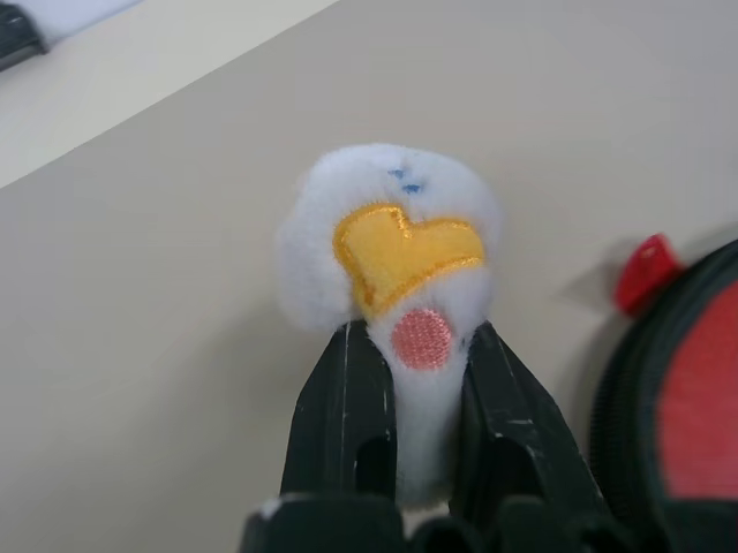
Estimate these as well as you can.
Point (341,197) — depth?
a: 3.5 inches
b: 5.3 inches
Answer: a
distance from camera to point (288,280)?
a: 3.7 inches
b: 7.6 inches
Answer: a
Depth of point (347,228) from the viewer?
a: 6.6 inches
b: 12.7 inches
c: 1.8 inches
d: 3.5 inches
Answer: d
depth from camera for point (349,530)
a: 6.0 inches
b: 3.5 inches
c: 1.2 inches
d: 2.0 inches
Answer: d
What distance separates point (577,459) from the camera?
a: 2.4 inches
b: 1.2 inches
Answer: a
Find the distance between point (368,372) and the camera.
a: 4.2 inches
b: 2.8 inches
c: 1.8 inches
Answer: b
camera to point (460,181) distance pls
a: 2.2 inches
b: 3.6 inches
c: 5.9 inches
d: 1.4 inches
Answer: b
